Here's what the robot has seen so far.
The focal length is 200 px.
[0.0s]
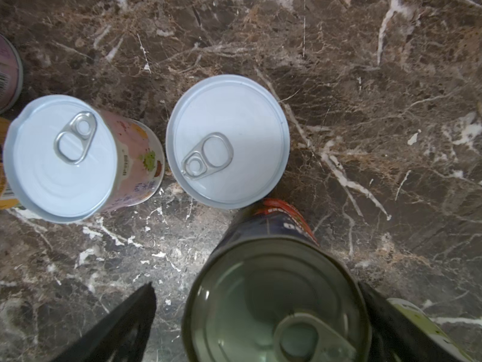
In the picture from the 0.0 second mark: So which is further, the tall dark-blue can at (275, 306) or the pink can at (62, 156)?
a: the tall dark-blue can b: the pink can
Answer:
b
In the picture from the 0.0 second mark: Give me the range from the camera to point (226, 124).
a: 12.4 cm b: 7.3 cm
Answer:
a
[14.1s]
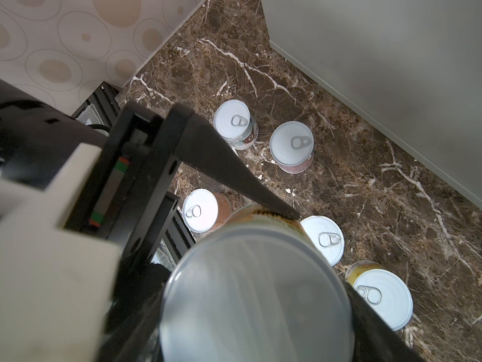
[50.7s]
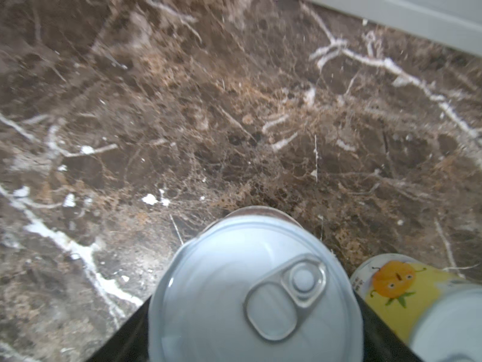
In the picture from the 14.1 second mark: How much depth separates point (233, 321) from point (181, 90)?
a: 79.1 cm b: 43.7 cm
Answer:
b
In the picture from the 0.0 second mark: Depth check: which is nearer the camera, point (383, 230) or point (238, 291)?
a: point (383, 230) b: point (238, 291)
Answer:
b
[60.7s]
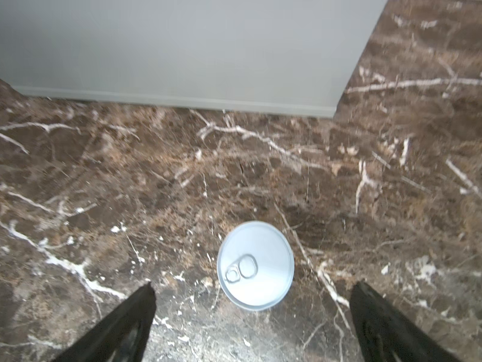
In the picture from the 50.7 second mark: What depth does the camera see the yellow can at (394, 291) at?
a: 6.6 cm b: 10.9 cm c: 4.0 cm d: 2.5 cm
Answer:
b
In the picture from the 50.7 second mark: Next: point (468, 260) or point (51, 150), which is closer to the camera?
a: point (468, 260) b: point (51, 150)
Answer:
a
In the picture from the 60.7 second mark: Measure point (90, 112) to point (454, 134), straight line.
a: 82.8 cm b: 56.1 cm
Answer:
b
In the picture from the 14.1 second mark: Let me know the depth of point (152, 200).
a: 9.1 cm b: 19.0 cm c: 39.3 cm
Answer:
a
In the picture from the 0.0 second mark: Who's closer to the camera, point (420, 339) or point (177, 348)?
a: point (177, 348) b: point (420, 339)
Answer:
b
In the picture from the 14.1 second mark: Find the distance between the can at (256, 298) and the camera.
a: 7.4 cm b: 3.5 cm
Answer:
a
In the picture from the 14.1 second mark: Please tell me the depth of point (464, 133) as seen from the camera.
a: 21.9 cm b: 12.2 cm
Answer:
a
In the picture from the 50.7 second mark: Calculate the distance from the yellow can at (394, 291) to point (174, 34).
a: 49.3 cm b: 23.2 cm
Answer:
b
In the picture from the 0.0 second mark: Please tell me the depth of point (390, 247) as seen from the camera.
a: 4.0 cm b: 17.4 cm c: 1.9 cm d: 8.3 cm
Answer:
b
